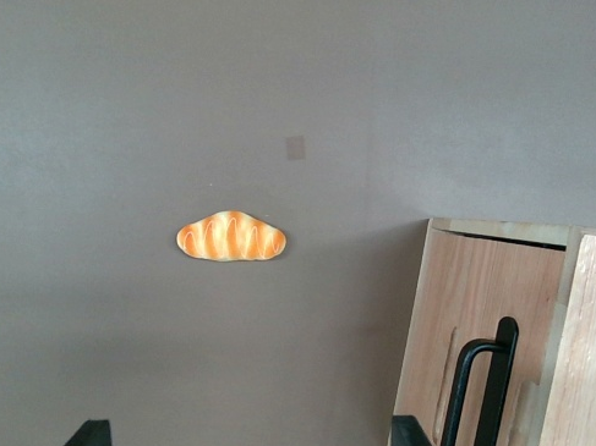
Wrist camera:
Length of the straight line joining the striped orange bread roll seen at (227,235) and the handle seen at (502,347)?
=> about 0.339 m
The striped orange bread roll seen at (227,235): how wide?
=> about 0.059 m
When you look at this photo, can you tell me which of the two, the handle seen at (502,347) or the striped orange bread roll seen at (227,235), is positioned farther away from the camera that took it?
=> the striped orange bread roll
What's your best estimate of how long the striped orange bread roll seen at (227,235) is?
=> about 0.133 m
